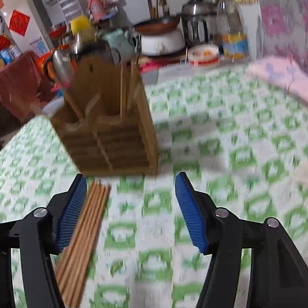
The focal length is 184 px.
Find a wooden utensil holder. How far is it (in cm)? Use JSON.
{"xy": [110, 124], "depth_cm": 24.8}
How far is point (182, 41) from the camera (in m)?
0.792
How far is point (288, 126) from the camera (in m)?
0.258
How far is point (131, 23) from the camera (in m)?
2.129
